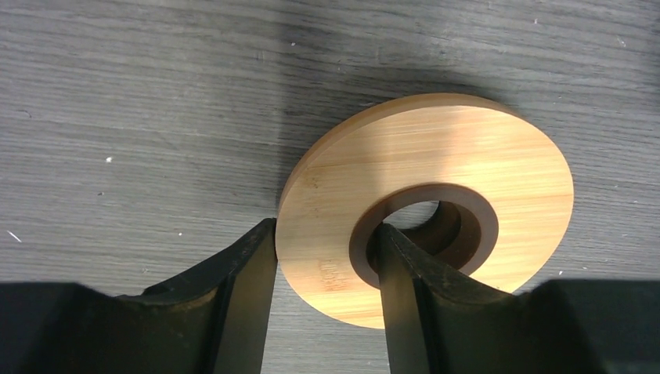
How much is the distance from point (390, 280) to point (322, 68)?
1) 22 millimetres
2) 51 millimetres
3) 77 millimetres
4) 33 millimetres
3
Could you figure out which of point (322, 68) and point (625, 159) is farther away?
1) point (322, 68)
2) point (625, 159)
2
Where along the depth axis is point (390, 280), counting from the camera?
1) 110 millimetres
2) 174 millimetres
3) 69 millimetres
4) 44 millimetres
1
